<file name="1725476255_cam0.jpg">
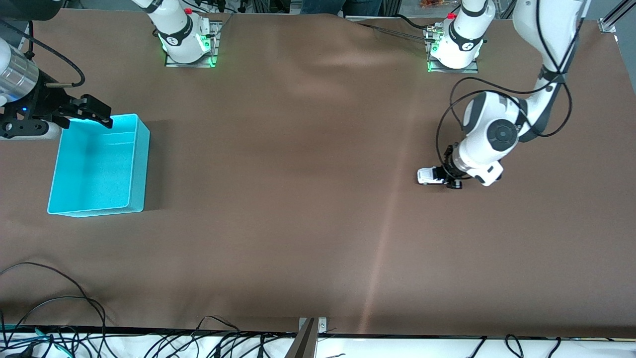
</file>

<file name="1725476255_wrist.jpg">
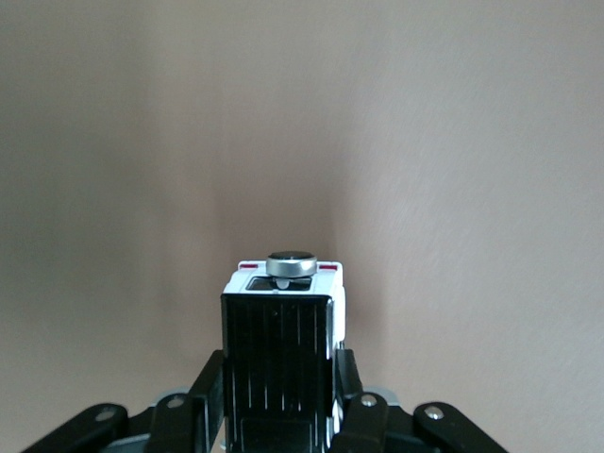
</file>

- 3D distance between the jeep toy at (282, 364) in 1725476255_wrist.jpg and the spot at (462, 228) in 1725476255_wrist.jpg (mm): 114
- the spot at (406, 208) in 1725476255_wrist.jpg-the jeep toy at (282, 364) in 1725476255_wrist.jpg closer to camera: jeep toy at (282, 364) in 1725476255_wrist.jpg
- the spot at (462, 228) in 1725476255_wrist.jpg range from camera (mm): 185
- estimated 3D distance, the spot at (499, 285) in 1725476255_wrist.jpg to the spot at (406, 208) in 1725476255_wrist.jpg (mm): 62
